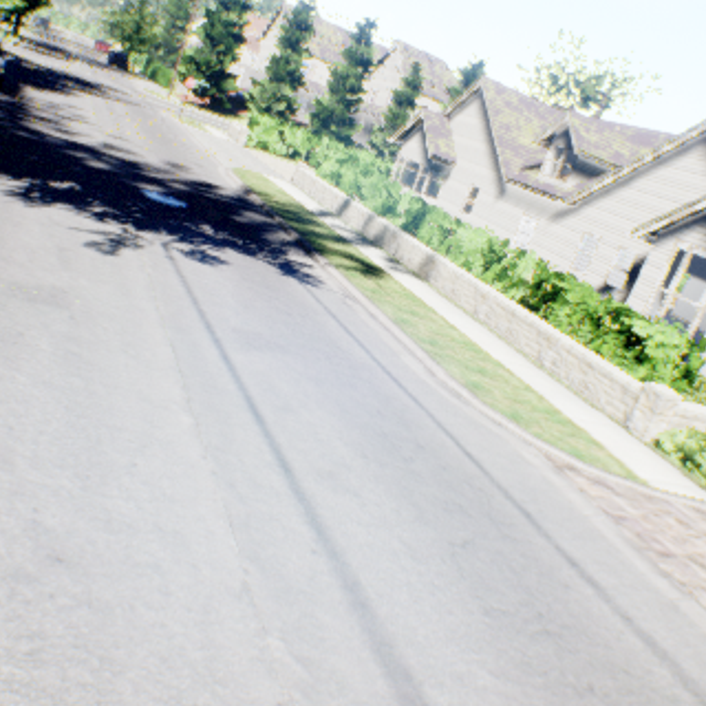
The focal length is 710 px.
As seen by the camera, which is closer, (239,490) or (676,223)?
(239,490)

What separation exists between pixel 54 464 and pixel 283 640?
7.28 ft

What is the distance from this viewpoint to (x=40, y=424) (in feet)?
19.5

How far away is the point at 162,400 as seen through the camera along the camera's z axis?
7119 mm

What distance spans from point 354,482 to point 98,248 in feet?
20.6

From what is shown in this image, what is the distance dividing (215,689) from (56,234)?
8436mm

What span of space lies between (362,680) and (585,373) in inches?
378

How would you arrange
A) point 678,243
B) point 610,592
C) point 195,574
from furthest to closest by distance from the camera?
point 678,243
point 610,592
point 195,574

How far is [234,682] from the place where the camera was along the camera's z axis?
170 inches

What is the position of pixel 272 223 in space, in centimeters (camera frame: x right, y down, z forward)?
(-215, -354, 1868)

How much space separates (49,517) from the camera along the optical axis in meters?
4.98

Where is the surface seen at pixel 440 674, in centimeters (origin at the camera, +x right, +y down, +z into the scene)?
(59, 210, 501)

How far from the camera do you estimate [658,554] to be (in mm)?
8040

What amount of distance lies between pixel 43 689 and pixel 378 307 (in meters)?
10.4

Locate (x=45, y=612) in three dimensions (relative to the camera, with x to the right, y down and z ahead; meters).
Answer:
(-1.75, 1.44, 4.25)

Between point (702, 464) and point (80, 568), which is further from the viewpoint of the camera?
point (702, 464)

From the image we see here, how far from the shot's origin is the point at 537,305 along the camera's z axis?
15.8 metres

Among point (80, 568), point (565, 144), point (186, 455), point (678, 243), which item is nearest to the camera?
point (80, 568)

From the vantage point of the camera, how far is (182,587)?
15.9ft

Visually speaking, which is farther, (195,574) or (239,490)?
(239,490)

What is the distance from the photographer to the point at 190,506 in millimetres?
5699

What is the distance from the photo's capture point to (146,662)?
4.20 metres

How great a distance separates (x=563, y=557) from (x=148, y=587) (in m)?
4.20
